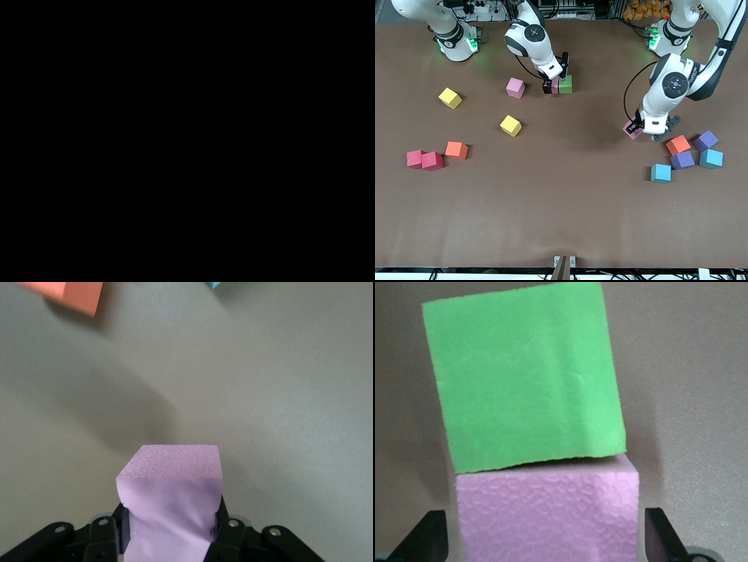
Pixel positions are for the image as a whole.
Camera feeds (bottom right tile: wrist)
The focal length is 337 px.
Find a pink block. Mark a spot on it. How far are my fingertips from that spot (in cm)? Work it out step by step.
Where the fingertips would meet: at (546, 514), depth ≈ 16.4 cm
Pink block: at (550, 525), depth ≈ 10.8 cm
Forward = object depth − fingertip depth = 10.8 − 16.4 = -5.6 cm
Right of the fingertips ≈ 0.5 cm
Down from the fingertips ≈ -1.7 cm
Total distance = √(forward² + right² + down²) = √((-5.6)² + 0.5² + (-1.7)²) = 5.9 cm
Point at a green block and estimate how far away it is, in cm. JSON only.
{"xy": [524, 375], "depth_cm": 11.0}
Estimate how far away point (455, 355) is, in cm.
11.2
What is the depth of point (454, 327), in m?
0.112
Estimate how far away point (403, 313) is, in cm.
17.6
